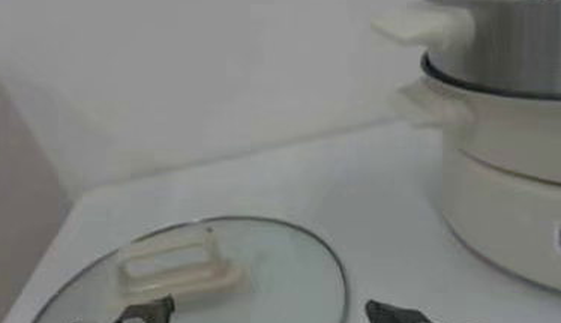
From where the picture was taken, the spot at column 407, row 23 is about 339 mm away.
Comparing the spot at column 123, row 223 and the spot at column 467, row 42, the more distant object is the spot at column 123, row 223.
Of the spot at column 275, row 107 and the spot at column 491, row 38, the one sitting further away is the spot at column 275, row 107.
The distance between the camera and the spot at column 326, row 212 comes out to 517 mm.
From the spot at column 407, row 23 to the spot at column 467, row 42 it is 42 mm.
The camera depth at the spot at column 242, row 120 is 698 mm.
